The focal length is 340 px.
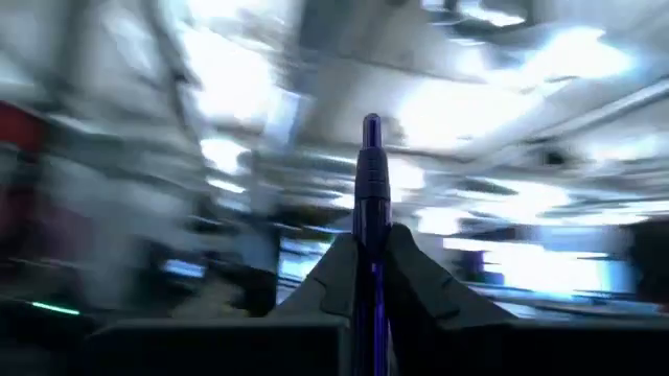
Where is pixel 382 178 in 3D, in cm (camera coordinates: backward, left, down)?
(-10.4, -1.4, -0.3)

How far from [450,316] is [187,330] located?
0.138 feet

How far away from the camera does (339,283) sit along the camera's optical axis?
70 millimetres

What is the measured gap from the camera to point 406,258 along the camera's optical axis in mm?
84

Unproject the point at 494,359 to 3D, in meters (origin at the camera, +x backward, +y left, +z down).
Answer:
(-0.039, -0.019, 0.020)

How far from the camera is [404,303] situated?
0.245 feet

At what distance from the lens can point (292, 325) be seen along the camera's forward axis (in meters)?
0.035

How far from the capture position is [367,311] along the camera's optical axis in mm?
85

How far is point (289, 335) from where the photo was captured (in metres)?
0.035

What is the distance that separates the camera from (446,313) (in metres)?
0.059

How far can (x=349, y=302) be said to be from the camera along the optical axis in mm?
64

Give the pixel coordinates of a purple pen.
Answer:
[371,157]
